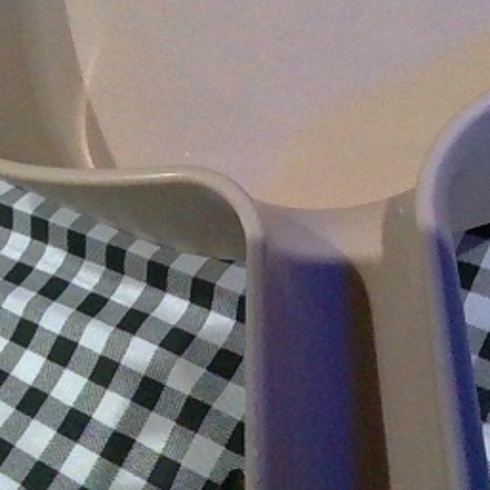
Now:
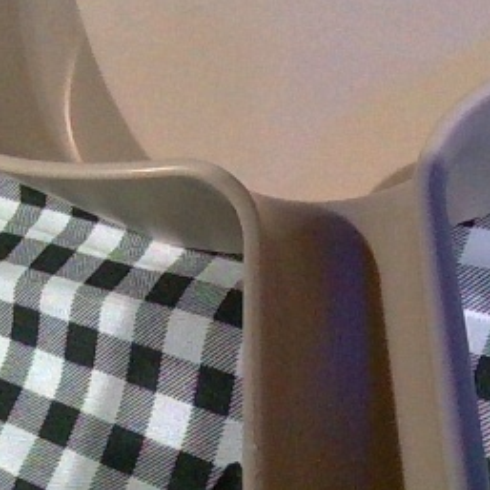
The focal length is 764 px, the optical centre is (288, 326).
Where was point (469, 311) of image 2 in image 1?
hidden
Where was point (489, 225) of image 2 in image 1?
hidden
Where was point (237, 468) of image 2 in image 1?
on the gripper
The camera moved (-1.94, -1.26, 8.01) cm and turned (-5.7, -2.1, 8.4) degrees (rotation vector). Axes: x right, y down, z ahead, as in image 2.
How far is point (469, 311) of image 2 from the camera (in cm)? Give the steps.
Match in image 1: hidden, so can't triangulate
Estimated depth ~ 16.4 cm
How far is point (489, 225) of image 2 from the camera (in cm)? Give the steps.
Match in image 1: hidden, so can't triangulate
Estimated depth ~ 17.0 cm
